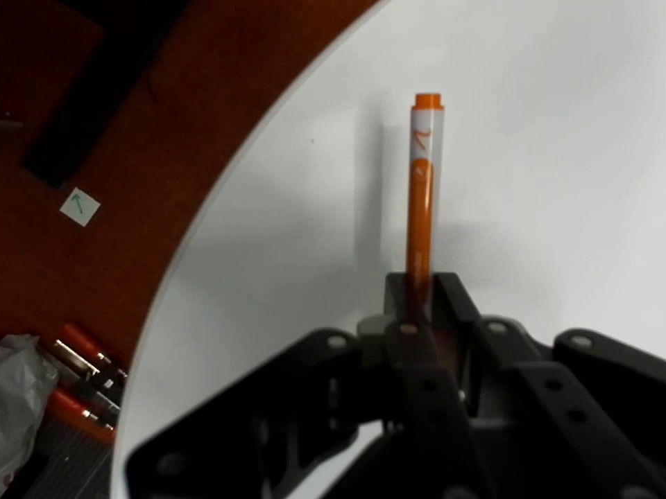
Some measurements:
Prompt: does the orange marker at <422, 202> sit closer to the lens than the spot at pixel <71, 283> does
Response: Yes

Prompt: does the spot at pixel <72, 338> sit closer to the lens than the spot at pixel <603, 138> does
Response: No

Prompt: does the spot at pixel <456, 355> sit closer to the lens than the spot at pixel <5, 107> does
Response: Yes

Prompt: does the spot at pixel <636, 339> sit closer to the lens than the spot at pixel <96, 366> does
Response: Yes

Prompt: How far are the orange marker at <422, 202> and the spot at pixel <71, 283> from each other? Use millimeters. Tell me briefly.
Response: It's about 1100 millimeters.

Prompt: Find the real distance, not the image one, between the spot at pixel <456, 355> and the spot at pixel <96, 366>. Use millimeters. Tell me briefly.
Response: Around 1159 millimeters, point to point.

Prompt: Based on this photo, what's the distance between the spot at pixel <5, 107> and the spot at pixel <636, 339>? Use millimeters. Tell me briefly.
Response: 1154 millimeters

